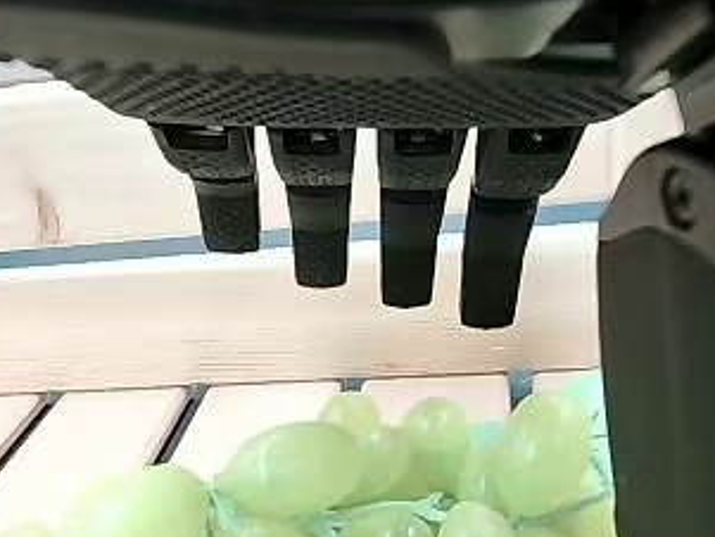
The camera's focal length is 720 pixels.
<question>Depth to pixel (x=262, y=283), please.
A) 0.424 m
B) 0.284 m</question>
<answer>B</answer>
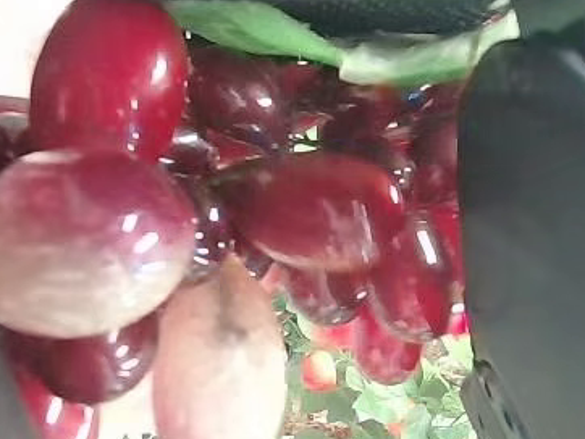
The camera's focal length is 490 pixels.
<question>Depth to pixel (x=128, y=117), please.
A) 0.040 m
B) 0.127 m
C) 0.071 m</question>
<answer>C</answer>
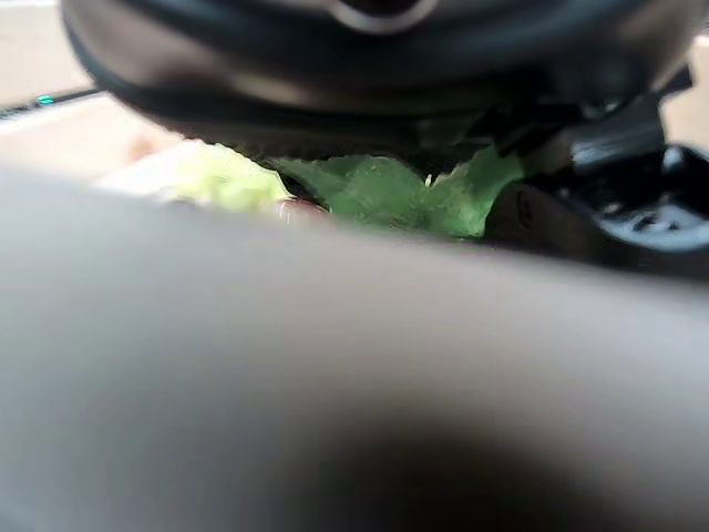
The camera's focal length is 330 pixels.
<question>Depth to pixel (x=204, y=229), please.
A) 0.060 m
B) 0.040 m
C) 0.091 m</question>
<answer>A</answer>
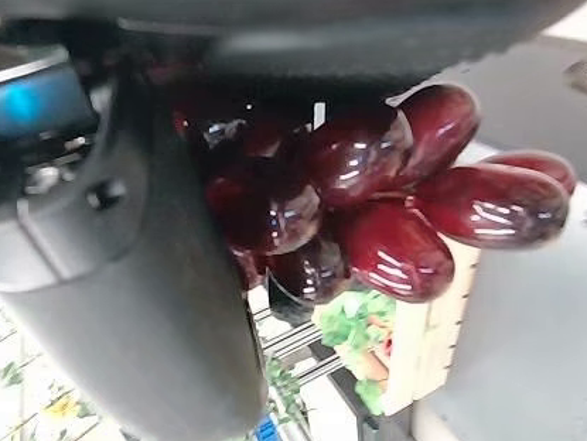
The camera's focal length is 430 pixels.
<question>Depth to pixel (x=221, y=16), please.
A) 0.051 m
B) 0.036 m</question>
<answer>A</answer>
